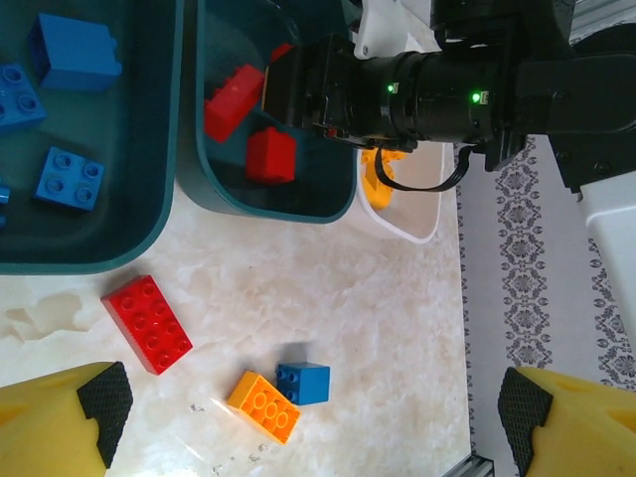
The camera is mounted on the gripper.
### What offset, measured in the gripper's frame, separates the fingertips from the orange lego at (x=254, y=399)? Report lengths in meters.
0.049 m to the left, 0.185 m down, 0.161 m forward

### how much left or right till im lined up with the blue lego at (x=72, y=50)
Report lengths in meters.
0.146 m to the left

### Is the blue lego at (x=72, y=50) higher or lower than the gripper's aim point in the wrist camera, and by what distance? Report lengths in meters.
0.074 m up

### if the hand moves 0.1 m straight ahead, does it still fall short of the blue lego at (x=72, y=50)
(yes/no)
yes

